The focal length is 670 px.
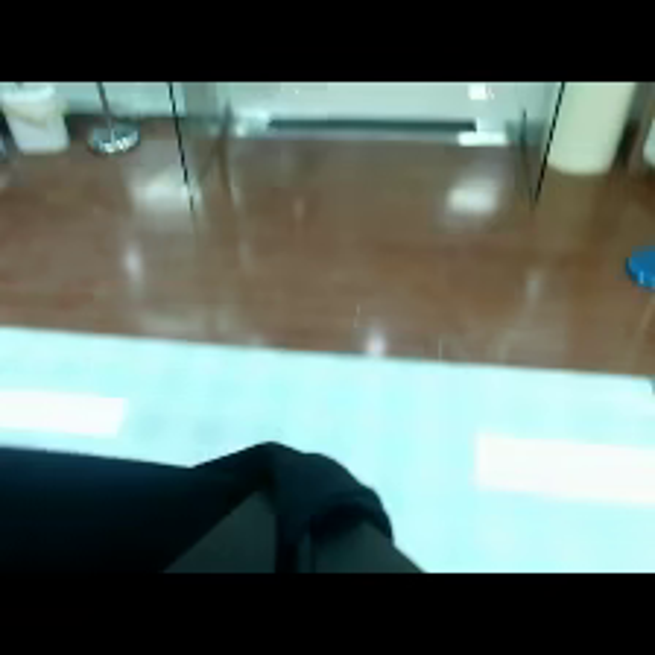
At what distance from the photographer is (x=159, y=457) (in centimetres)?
81.1
